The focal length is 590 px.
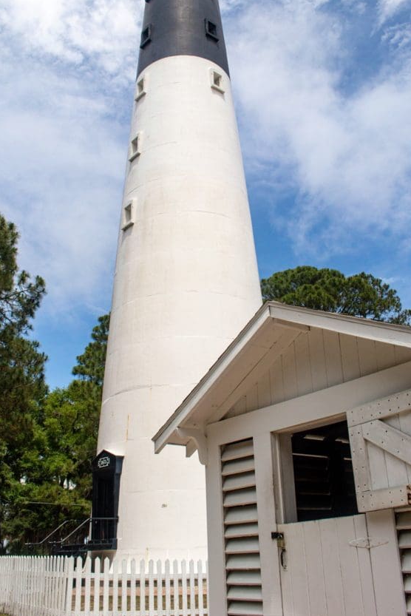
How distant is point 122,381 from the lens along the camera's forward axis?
14.0 m

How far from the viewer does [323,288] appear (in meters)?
27.0

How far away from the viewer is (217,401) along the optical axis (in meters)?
6.37

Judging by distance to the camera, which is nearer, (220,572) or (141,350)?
(220,572)

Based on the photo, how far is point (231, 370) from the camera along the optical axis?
604 cm

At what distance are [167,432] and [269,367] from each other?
144cm

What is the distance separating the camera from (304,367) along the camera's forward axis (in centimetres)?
570

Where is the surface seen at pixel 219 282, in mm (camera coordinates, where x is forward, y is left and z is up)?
(14514, -334, 635)

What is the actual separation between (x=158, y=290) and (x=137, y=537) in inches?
219

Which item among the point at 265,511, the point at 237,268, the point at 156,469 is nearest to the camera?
the point at 265,511

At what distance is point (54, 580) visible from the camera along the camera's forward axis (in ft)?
32.3

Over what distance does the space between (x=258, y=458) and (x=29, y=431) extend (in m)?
10.2

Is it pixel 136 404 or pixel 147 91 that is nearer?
pixel 136 404

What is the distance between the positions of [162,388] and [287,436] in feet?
25.4

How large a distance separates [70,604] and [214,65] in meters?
14.6

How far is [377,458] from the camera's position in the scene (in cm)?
477

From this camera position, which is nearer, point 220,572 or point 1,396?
point 220,572

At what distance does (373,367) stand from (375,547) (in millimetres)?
1428

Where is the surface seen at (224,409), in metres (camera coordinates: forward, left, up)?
(6.40, -0.20, -1.09)

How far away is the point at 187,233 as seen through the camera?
14.8 m

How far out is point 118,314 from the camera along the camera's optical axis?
49.2ft

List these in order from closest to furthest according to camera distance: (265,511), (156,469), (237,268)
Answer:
(265,511)
(156,469)
(237,268)

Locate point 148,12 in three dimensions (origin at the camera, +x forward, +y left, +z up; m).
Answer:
(19.03, 1.86, 9.56)
